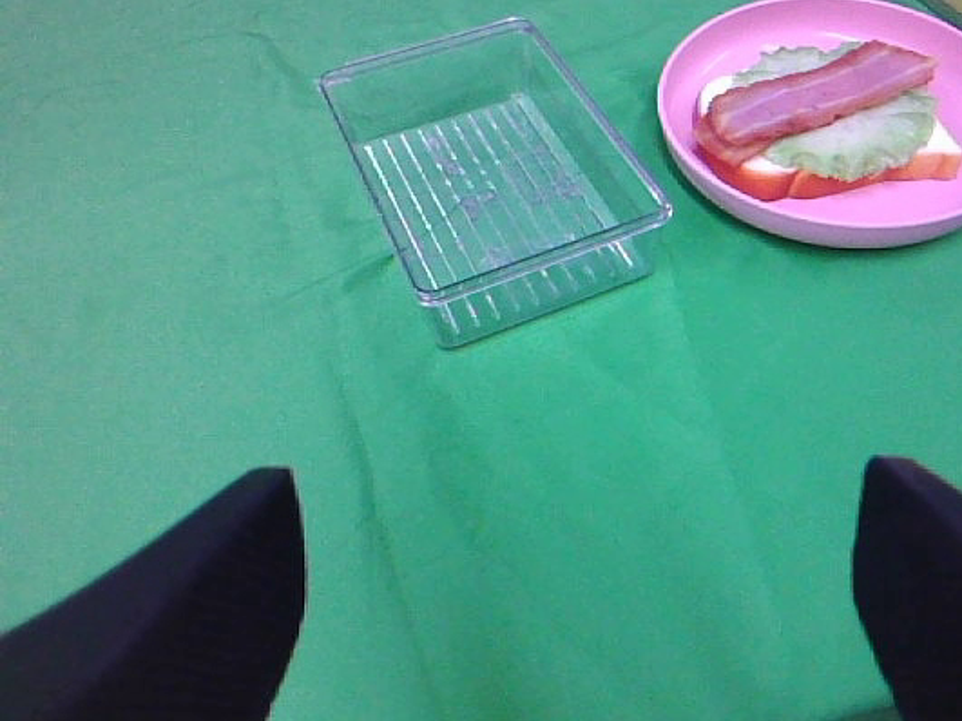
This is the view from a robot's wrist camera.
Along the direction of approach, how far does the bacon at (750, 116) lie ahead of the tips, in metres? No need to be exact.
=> 0.40
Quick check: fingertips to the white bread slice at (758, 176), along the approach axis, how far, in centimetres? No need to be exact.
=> 38
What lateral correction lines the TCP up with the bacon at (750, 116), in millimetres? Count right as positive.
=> 104
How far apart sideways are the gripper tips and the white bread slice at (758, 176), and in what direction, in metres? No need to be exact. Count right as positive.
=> 0.11
